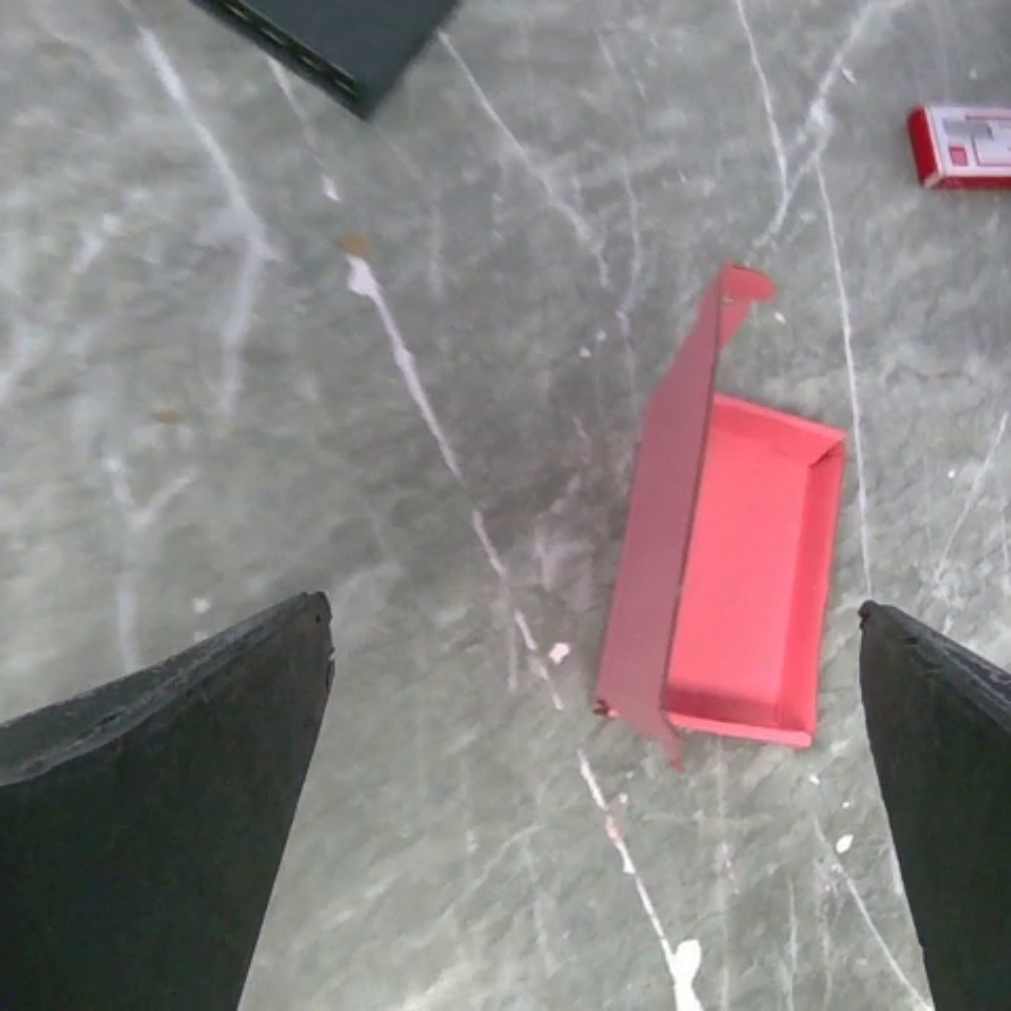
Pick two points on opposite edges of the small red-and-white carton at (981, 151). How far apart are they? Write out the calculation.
Real size ≈ 4.1 cm
Endpoints: (981, 108), (981, 188)
Size in pixels = 188 - 108 = 80 px
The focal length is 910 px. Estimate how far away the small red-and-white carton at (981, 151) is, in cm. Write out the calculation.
Distance from the camera = focal length * real size / size in pixels = 910 * 4.1 / 80 = 46.6 cm
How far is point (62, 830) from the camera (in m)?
0.079
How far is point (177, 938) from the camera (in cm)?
9.9
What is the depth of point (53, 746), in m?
0.085
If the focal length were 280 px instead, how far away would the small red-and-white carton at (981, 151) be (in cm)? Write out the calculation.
Distance from the camera = focal length * real size / size in pixels = 280 * 4.1 / 80 = 14.3 cm
